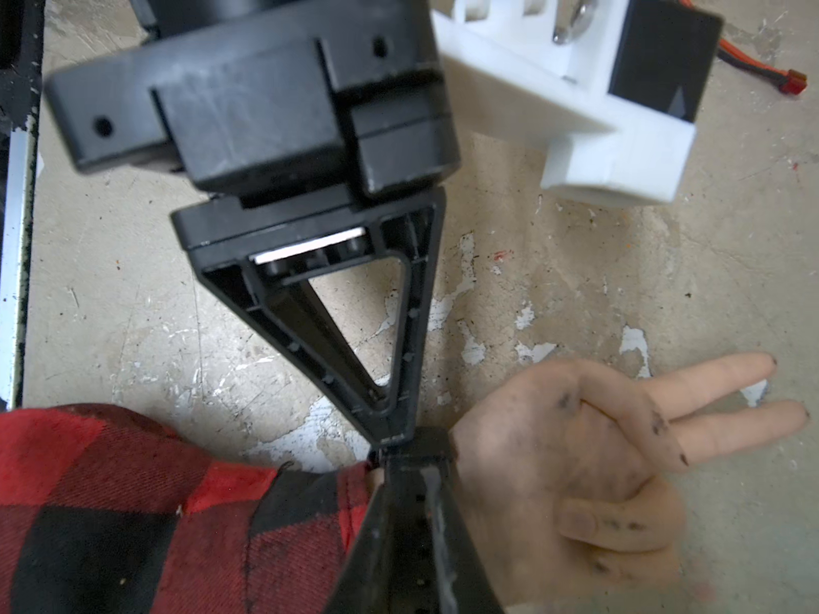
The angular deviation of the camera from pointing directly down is 11°.
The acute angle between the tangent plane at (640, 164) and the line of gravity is 62°.
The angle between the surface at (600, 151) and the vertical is 42°.
